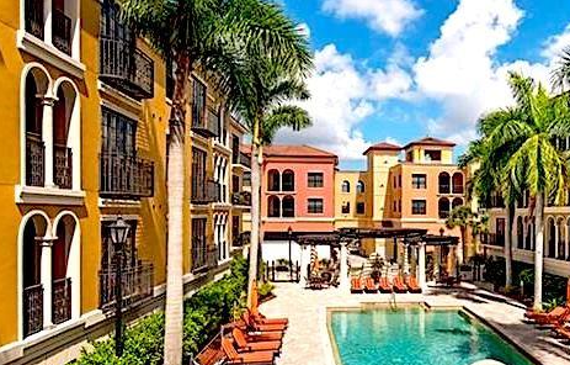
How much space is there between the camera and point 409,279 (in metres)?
33.1

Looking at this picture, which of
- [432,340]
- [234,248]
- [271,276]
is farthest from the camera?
[271,276]

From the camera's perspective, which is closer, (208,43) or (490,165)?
(208,43)

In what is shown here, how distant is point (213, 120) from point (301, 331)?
13.2 meters

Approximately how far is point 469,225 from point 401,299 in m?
15.7

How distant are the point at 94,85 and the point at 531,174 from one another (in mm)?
18404

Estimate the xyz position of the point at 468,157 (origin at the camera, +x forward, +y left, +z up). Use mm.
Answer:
(33461, -11990, 1621)

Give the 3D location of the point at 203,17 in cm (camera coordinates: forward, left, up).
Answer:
(1402, 185, 399)

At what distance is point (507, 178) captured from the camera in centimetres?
2554

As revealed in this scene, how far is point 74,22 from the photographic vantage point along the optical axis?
14.3m

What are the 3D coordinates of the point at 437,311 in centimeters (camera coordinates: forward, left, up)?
(2733, -822, -688)

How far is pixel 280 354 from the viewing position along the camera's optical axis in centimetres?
1919

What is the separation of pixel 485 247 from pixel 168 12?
36353 millimetres

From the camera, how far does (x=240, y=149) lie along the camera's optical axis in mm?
40375

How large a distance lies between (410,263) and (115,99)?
105ft

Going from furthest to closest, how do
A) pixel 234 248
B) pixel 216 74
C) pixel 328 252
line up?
pixel 328 252 > pixel 234 248 > pixel 216 74

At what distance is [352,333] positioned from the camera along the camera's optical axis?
2347 centimetres

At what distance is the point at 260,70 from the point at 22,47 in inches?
299

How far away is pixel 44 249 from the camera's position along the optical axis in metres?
13.1

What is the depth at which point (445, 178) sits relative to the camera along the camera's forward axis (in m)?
56.3

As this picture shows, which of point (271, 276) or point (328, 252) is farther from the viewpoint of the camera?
point (328, 252)

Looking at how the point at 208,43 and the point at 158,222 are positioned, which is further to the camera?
the point at 158,222

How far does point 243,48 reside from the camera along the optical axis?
1547 cm
